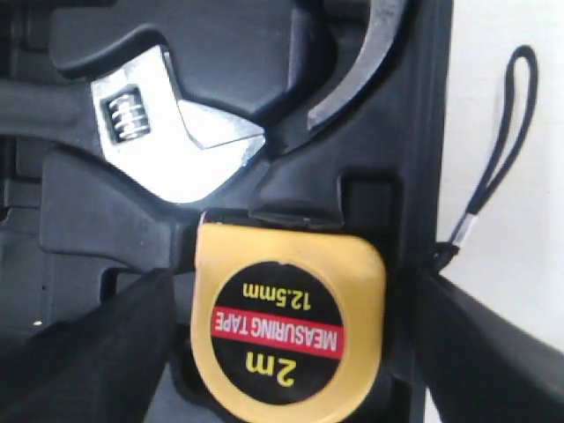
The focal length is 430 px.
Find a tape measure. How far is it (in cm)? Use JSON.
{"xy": [288, 310], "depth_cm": 12.9}
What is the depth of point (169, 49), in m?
0.14
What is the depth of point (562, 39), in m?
0.14
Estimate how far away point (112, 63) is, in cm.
14.0
